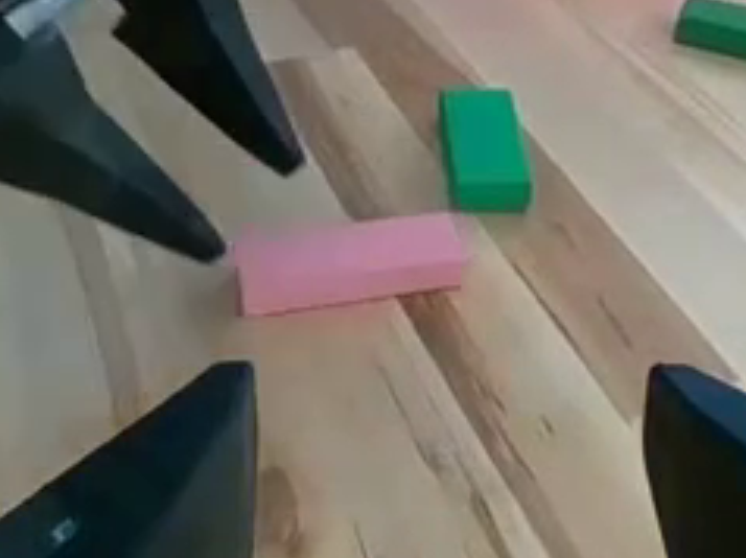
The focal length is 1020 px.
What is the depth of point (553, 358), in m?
0.33
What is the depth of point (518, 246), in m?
0.37
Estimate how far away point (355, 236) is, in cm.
35.2
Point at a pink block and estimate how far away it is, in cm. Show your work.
Position in the image: (352, 261)
Opposite edges: (238, 279), (464, 247)
Size in pixels = √((464 − 238)² + (279 − 247)²) = 228 px
Physical size ≈ 7.7 cm
Distance = focal length × physical size / size in pixels = 1020 × 7.7 / 228 = 34.4 cm
